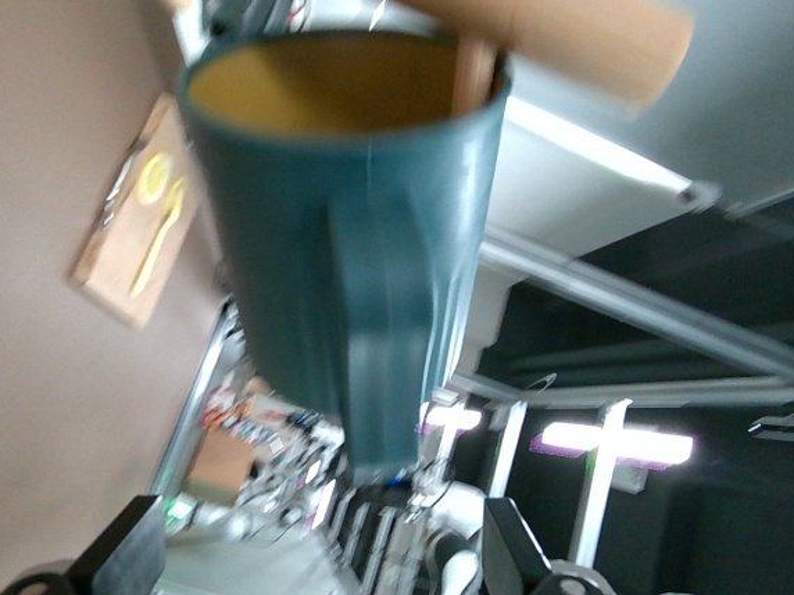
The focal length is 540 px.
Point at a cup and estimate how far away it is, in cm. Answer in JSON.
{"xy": [344, 242], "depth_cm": 12.6}
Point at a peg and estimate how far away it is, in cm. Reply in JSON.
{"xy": [537, 21], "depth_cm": 12.0}
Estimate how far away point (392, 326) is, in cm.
13.4
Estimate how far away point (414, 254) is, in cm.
12.8
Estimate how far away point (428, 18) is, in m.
0.13
